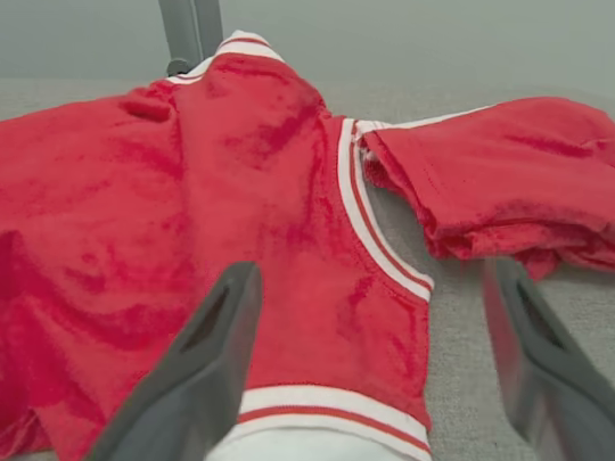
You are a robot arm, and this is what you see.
When the spot at (18,125) and the spot at (421,451) are compared by camera distance, the farther is the spot at (18,125).
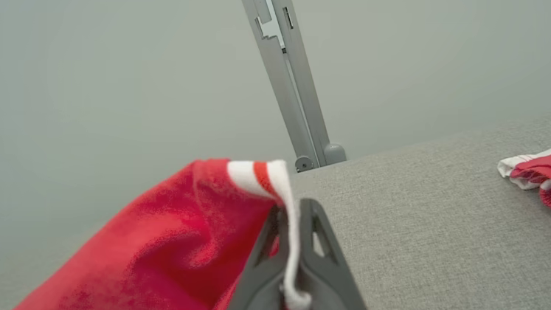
When the spot at (421,207) and the spot at (548,105) are compared by camera distance, the farther is the spot at (548,105).
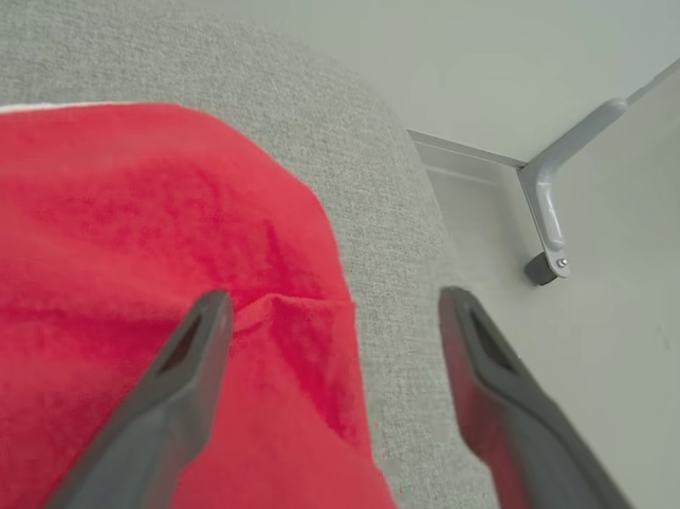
When the spot at (503,360) and the spot at (377,248) are compared by camera distance, the farther is the spot at (377,248).
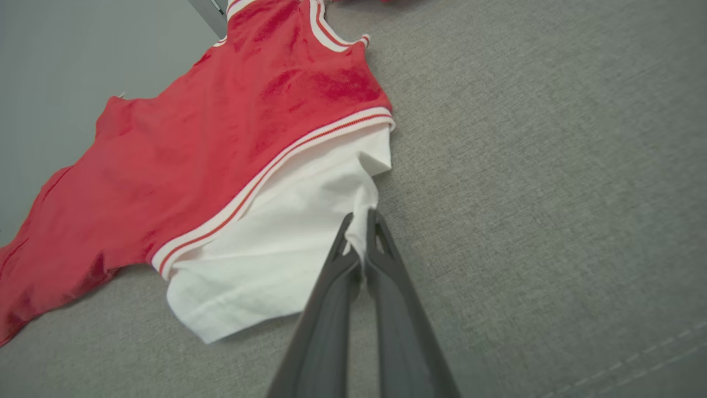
When the spot at (427,87) and the spot at (56,306) are compared by camera distance, the farther is the spot at (56,306).
